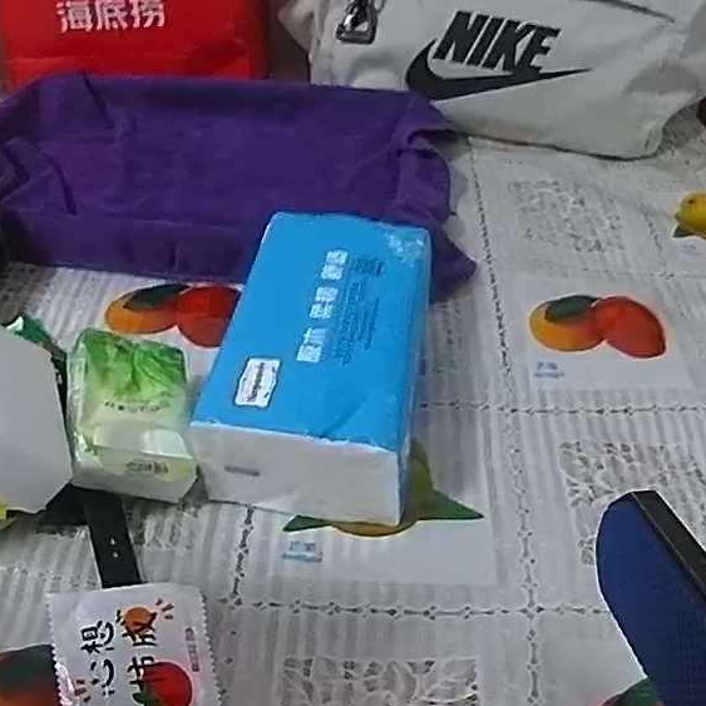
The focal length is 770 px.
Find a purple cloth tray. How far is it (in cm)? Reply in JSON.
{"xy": [217, 169], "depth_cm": 56.7}
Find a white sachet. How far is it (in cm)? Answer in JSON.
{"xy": [129, 660], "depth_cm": 26.9}
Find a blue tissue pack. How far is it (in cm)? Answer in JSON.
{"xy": [324, 364], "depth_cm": 32.9}
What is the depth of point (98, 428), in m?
0.32
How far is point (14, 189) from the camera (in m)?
0.55
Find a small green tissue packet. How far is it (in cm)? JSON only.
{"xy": [129, 410], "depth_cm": 33.2}
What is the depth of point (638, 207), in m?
0.52
